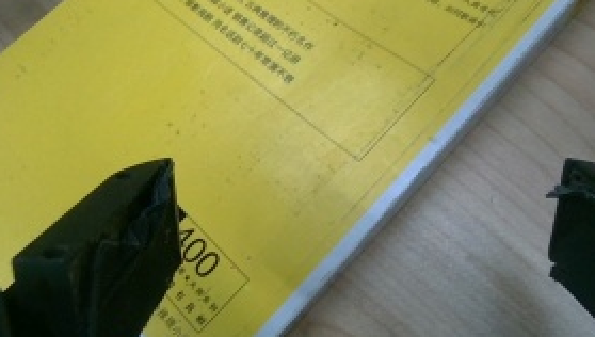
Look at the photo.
From the point at (534, 259), how far is the point at (35, 94) (m)? Round it. Digits only.
0.17
what depth is the point at (542, 65) at
In m, please. Round it. Digits only.
0.14
Find the depth of the point at (574, 265). In m, please. Round it. Digits only.
0.08
Depth reading at the point at (534, 259) (m)? Round it. Digits only.
0.12
what depth is the point at (35, 94) at
In m, please. Round it. Digits only.
0.16
Judging from the image, how far is the point at (114, 135) from the point at (542, 65) (m)? Round it. Digits only.
0.14
Pick the nearer of the point at (114, 135) and the point at (229, 257).
point at (229, 257)
Estimate depth: the point at (361, 30). In m, please. Round it. Digits only.
0.14
